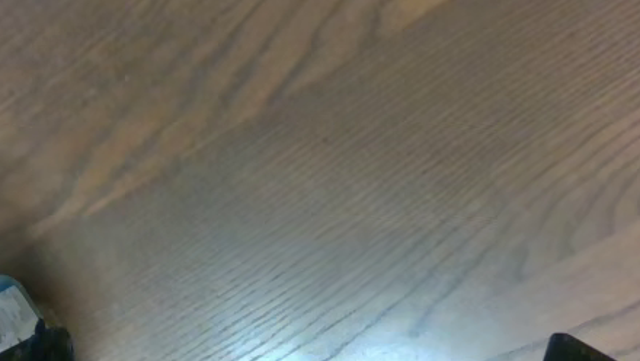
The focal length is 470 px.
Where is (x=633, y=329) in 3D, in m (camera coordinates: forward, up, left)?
(0.312, -0.099, -0.207)

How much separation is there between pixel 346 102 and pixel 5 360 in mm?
245

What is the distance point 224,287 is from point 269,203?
0.065 metres

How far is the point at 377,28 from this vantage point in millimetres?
292

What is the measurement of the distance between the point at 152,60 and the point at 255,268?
14.8 centimetres

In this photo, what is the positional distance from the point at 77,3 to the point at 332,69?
0.163 meters

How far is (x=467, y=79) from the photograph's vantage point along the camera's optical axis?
0.295 m

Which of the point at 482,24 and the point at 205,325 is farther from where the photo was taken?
the point at 205,325

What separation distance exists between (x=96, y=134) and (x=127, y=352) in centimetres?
14.9

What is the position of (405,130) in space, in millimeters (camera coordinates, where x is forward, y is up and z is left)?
(298, 31, -53)

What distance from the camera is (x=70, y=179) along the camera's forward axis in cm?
30.3

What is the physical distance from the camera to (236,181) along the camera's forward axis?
0.992ft

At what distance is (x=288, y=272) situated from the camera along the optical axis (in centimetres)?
30.8

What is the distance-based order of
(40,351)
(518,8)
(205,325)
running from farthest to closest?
(205,325), (518,8), (40,351)

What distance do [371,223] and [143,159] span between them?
0.153 meters

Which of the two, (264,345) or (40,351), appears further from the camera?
(264,345)

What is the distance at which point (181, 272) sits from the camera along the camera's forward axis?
1.014 ft

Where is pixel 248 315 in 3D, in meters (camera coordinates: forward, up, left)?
(0.312, -0.090, 0.048)

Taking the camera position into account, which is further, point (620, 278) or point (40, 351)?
point (620, 278)

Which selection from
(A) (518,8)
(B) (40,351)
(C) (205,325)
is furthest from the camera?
(C) (205,325)

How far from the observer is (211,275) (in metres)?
0.309

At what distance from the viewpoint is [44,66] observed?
29.5cm

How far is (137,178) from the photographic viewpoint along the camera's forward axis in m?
0.303
